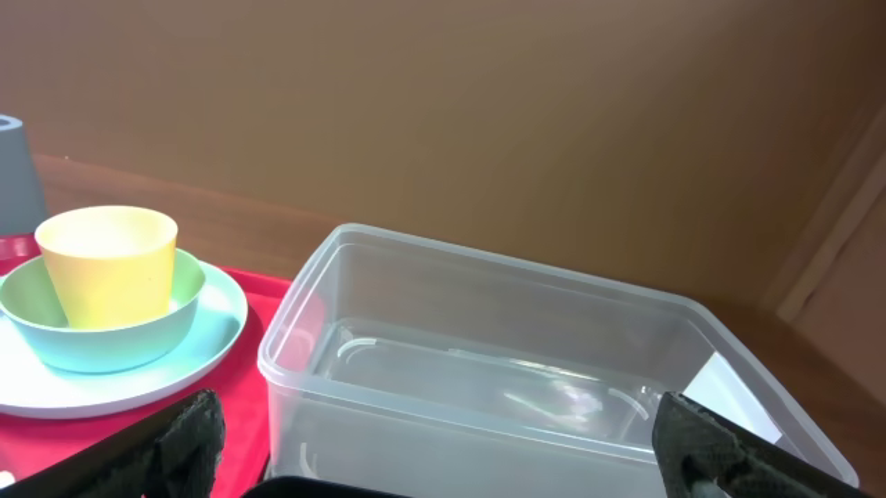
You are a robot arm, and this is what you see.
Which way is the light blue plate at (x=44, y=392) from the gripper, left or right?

I'd say left.

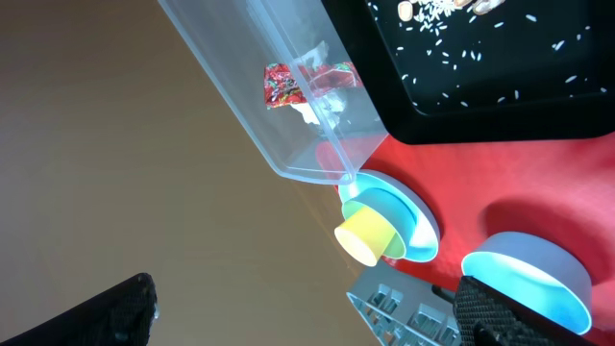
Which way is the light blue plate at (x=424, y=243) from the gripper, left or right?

I'd say right.

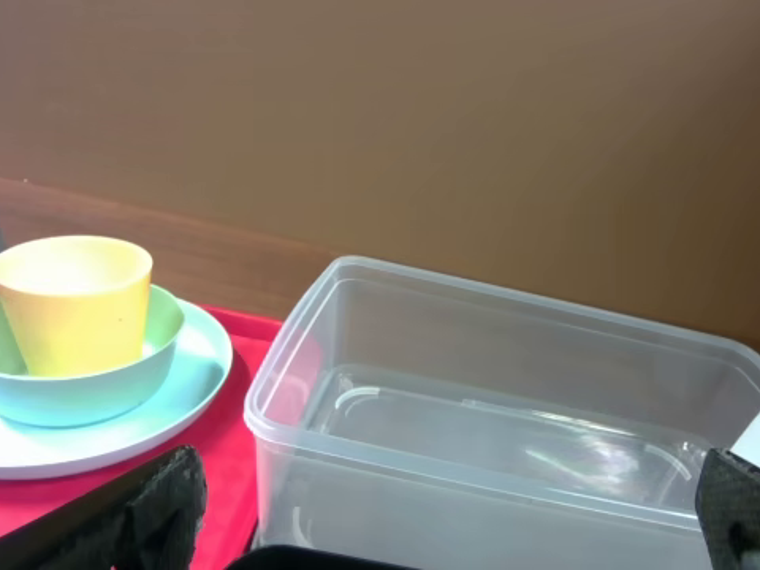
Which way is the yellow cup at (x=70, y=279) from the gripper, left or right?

I'd say left.

